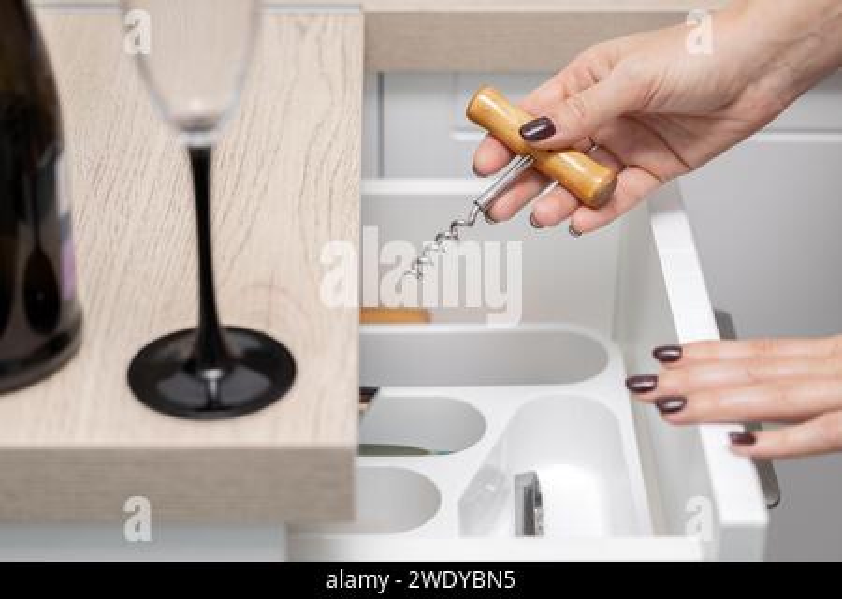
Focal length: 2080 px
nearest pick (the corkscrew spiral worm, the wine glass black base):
the wine glass black base
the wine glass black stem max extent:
88 mm
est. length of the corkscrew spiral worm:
84 mm
